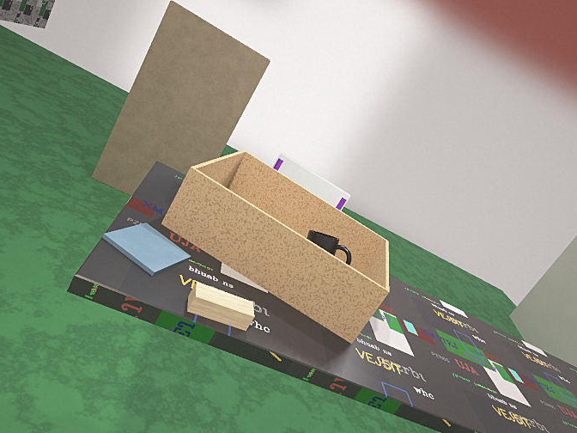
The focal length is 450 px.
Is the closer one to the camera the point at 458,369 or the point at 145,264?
the point at 145,264

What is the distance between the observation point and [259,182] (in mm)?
1070

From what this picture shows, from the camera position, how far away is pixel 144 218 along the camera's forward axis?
31.73 inches

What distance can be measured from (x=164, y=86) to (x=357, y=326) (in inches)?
91.60

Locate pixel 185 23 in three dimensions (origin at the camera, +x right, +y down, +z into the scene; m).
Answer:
(-0.577, -1.089, 2.602)

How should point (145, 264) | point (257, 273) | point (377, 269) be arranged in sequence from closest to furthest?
point (145, 264) < point (257, 273) < point (377, 269)

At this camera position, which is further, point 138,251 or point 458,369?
point 458,369

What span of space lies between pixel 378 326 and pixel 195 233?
41.1 cm

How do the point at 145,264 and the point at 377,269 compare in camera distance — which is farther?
the point at 377,269

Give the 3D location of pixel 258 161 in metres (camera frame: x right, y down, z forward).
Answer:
(-0.068, -0.127, 1.059)

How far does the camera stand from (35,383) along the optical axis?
1.53 metres

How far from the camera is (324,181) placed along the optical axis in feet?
7.56

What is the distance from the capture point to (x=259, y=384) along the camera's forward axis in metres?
2.06

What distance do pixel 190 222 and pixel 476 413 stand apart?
62.6cm

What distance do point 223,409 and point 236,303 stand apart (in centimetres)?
133.9

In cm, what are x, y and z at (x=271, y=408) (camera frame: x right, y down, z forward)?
(-7.1, 83.2, 196.8)

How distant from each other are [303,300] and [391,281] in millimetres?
470

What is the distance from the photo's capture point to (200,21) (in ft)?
8.54

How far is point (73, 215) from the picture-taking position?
97.22 inches

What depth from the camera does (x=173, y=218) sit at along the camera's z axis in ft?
2.66

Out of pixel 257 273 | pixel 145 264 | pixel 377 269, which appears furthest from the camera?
pixel 377 269

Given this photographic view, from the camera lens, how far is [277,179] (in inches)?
41.71

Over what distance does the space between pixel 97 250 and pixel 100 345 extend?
51.48 inches
